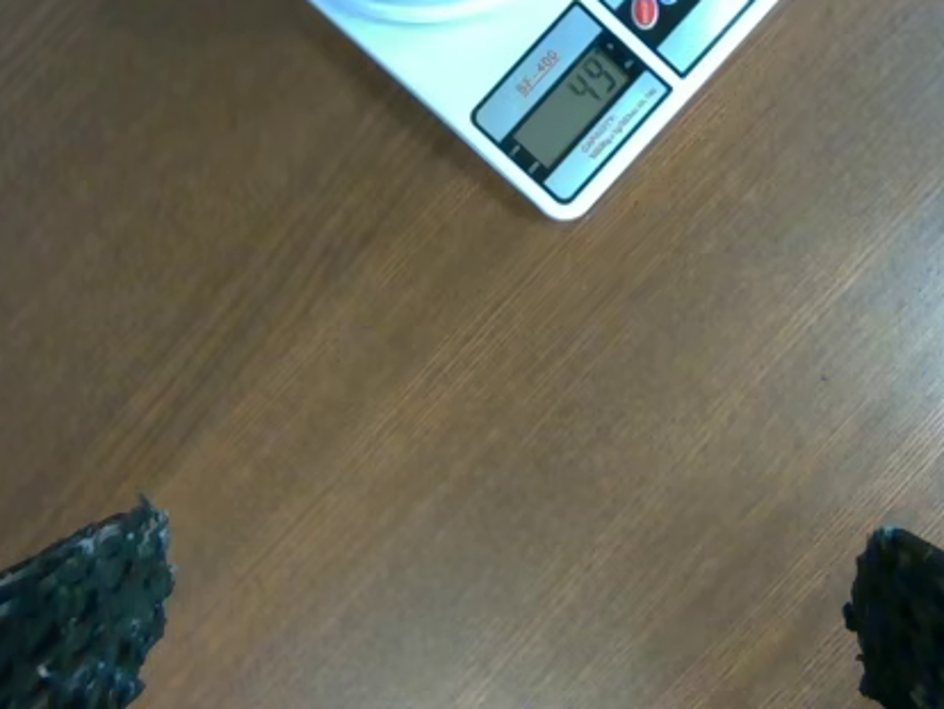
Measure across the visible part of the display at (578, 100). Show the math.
True span: about 5.2 cm
Endpoints: (531, 152), (614, 61)
Apparent span = sqrt((614 - 531)^2 + (152 - 61)^2) = 123 px
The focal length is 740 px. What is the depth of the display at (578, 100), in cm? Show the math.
Distance = focal length * true span / apparent span = 740 * 5.2 / 123 = 31.3 cm
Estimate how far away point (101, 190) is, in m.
0.335
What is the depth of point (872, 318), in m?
0.317
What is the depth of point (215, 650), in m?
0.320
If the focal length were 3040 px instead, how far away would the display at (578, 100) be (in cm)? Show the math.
Distance = focal length * true span / apparent span = 3040 * 5.2 / 123 = 128.5 cm
